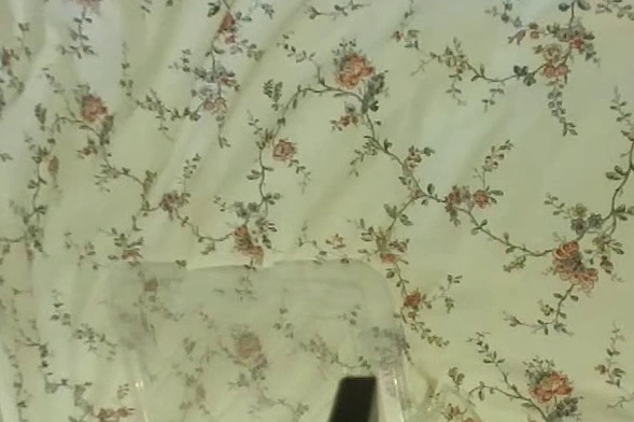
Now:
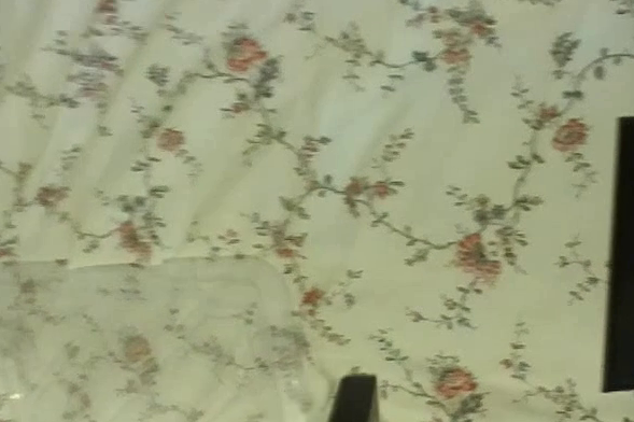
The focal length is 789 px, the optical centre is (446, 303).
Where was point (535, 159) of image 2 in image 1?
[632, 170]
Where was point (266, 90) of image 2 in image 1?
[373, 104]
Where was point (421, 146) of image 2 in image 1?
[520, 157]
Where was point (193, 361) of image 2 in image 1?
[300, 358]
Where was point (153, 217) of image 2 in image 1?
[266, 223]
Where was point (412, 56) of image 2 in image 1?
[513, 71]
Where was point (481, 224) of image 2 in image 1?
[578, 233]
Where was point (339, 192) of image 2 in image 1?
[441, 200]
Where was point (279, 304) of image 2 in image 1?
[381, 306]
